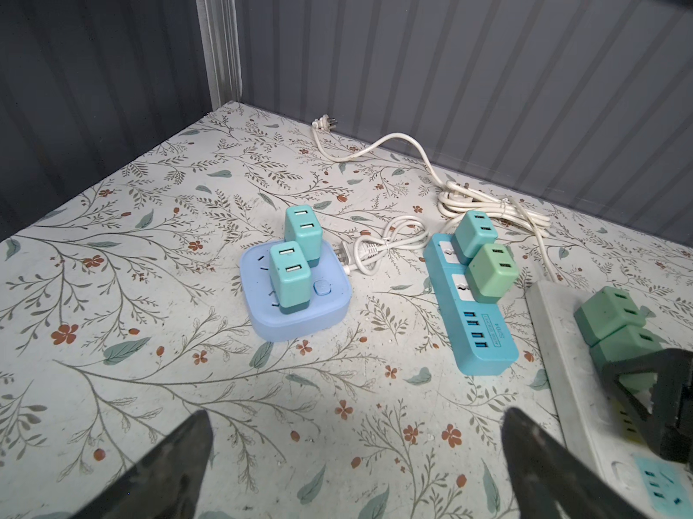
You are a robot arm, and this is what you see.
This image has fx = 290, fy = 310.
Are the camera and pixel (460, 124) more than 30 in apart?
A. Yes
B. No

B. No

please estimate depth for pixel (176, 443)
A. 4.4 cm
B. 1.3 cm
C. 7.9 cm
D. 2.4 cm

C. 7.9 cm

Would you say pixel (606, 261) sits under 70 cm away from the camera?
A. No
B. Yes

B. Yes

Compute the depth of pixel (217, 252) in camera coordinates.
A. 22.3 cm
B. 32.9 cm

B. 32.9 cm

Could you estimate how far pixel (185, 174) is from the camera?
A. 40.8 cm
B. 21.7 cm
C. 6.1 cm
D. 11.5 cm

A. 40.8 cm

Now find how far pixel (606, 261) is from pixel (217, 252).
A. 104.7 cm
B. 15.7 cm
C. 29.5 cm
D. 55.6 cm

D. 55.6 cm

